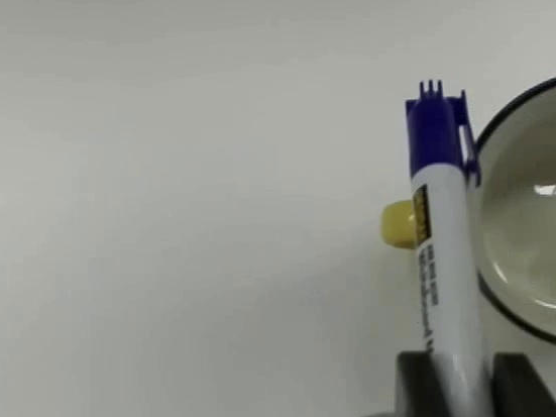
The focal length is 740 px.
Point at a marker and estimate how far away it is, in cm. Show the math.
Position in the image: (444, 164)
Endpoints: (420, 290), (478, 286)
Span in the image = √((478 − 420)² + (290 − 286)²) = 58 px
Physical span ≈ 1.4 cm
Distance from the camera = focal length × physical span ÷ span in the image = 740 × 1.4 ÷ 58 = 17.9 cm
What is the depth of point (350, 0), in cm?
35.0
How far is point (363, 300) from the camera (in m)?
0.353
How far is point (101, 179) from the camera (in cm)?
37.6
